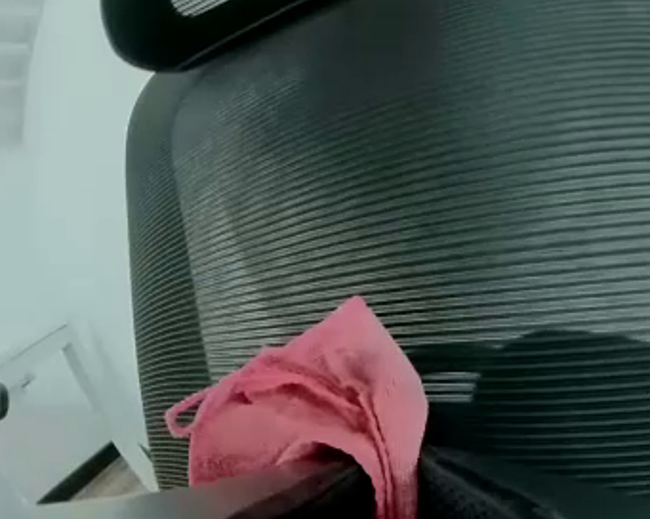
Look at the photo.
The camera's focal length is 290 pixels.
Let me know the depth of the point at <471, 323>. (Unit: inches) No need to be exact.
4
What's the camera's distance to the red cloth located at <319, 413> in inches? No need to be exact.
4
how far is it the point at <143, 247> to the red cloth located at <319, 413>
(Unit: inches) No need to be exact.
9
